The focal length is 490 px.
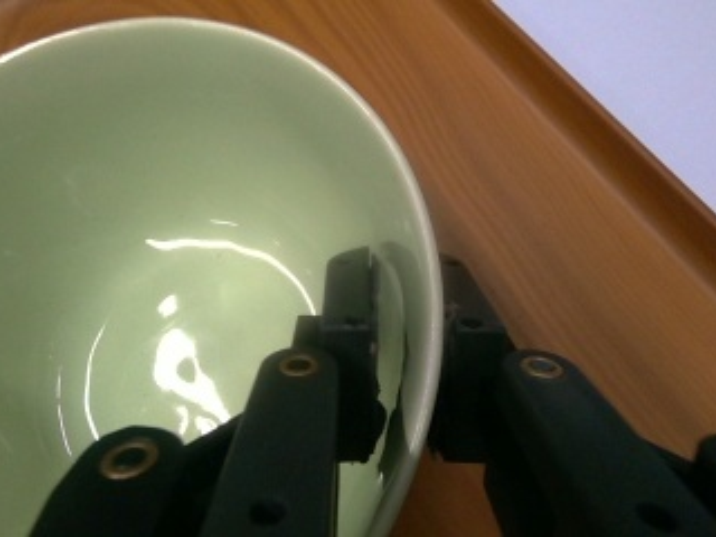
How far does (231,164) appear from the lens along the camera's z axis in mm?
139

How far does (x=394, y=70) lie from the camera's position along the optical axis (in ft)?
0.572

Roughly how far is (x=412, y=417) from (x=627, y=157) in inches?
4.68

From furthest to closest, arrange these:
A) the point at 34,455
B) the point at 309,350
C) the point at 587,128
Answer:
1. the point at 587,128
2. the point at 34,455
3. the point at 309,350

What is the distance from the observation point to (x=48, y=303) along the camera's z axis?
144mm

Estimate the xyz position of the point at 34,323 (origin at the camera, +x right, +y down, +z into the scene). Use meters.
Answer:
(-0.096, 0.016, 0.141)

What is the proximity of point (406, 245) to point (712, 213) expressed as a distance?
0.345 feet

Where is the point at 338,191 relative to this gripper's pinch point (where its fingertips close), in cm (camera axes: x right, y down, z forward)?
(-1.0, -2.5, 0.4)

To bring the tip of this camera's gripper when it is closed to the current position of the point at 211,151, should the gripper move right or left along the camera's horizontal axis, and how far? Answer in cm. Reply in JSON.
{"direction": "left", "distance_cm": 4.7}

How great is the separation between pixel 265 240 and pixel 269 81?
0.062 meters

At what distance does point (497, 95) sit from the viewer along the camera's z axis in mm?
167

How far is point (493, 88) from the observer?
6.61 inches

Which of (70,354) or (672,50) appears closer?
(70,354)

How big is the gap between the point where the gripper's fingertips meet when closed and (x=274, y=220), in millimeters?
53

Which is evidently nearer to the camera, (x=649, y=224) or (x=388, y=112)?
(x=649, y=224)

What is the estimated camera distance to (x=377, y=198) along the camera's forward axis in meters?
0.094

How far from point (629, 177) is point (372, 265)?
9.8 centimetres

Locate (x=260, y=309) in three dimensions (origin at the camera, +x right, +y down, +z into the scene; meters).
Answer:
(-0.030, 0.013, 0.150)

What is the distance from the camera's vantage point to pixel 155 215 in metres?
0.155

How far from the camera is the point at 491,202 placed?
0.153 m

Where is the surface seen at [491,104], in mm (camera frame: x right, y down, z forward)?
(45, -56, 166)

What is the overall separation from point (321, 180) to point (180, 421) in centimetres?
8.0

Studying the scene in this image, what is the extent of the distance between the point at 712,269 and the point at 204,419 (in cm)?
14.8

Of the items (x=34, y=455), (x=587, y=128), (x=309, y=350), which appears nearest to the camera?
(x=309, y=350)

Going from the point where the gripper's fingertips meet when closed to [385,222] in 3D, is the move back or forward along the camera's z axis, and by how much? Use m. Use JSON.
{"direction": "back", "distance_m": 0.019}

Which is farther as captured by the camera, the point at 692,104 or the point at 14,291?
the point at 692,104

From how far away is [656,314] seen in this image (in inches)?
5.36
